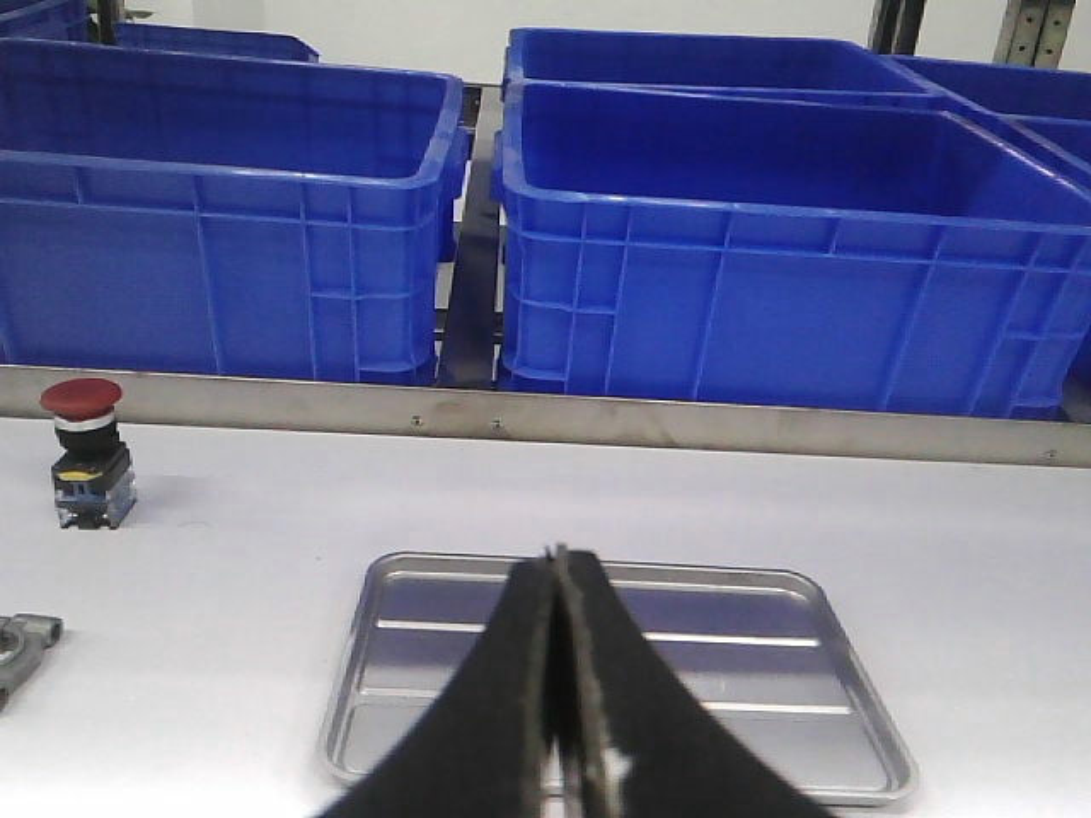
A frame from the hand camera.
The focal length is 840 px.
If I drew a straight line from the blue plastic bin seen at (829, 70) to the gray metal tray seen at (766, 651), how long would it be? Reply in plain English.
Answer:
I'd say 90.7 cm.
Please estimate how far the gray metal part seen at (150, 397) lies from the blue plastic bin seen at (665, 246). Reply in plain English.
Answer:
Close to 36.2 cm.
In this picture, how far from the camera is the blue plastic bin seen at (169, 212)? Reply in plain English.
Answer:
About 52.0 cm.
